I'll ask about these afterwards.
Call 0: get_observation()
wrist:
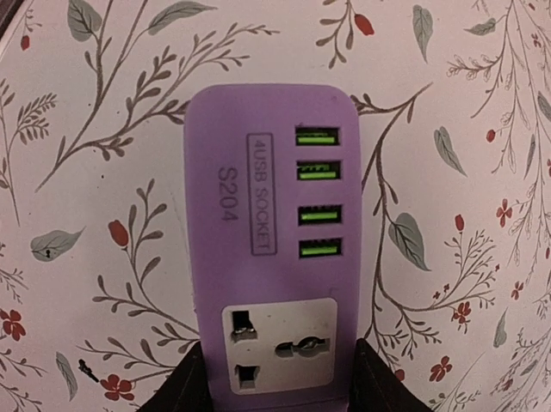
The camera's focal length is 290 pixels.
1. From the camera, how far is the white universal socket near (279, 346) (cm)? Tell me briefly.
I'd say 7.7cm.
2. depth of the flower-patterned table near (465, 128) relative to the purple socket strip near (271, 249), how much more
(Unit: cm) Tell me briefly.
It's 4.3cm farther away.
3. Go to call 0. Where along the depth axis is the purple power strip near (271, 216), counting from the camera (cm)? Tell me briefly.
7.4cm from the camera.
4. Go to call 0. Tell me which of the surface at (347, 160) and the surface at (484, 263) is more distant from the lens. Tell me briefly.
The surface at (484, 263) is further.
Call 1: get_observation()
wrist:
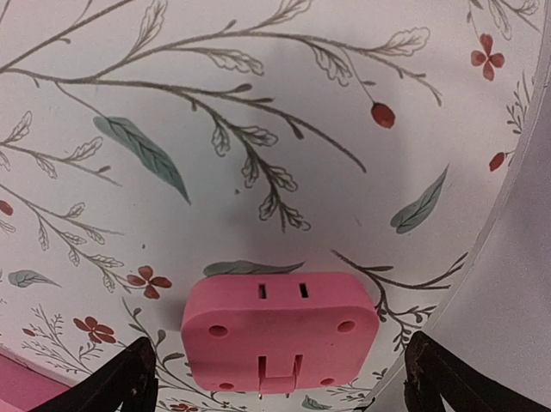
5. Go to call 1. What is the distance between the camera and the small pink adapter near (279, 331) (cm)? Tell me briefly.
Its depth is about 8.4cm.
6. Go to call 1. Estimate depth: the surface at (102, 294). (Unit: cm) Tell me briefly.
That's 9.3cm.
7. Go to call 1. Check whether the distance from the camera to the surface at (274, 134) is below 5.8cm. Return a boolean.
False
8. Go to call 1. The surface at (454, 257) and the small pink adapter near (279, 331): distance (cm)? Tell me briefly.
Roughly 7.2cm in a straight line.
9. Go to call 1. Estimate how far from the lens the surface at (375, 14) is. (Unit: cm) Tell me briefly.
Maybe 6.1cm.
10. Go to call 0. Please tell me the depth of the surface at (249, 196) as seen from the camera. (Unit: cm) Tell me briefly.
7.3cm from the camera.
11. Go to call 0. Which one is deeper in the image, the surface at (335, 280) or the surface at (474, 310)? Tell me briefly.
Farther: the surface at (474, 310)
